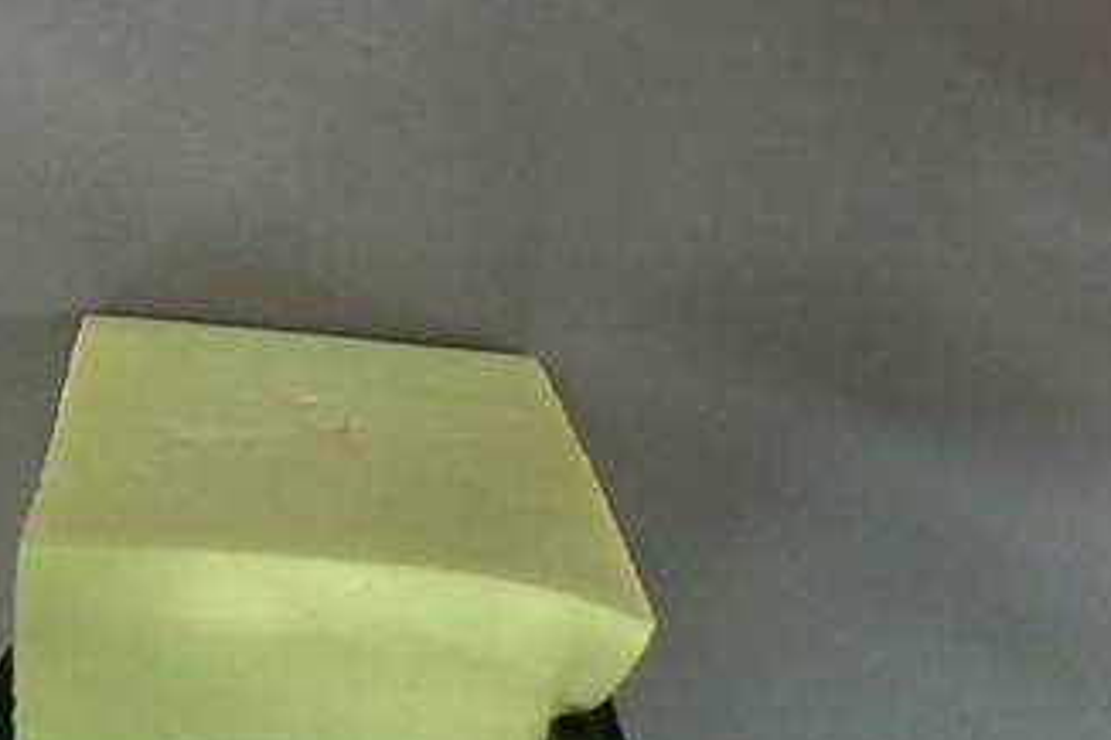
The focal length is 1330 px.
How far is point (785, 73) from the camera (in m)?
0.180
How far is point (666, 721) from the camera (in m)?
0.207
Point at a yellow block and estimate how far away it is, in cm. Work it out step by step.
Location: (322, 574)
Endpoints: (15, 675), (569, 712)
Apparent size = √((569 - 15)² + (712 - 675)²) = 555 px
True size ≈ 5.3 cm
Distance from the camera = focal length · true size / apparent size = 1330 · 5.3 / 555 = 12.7 cm
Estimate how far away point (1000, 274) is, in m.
0.192
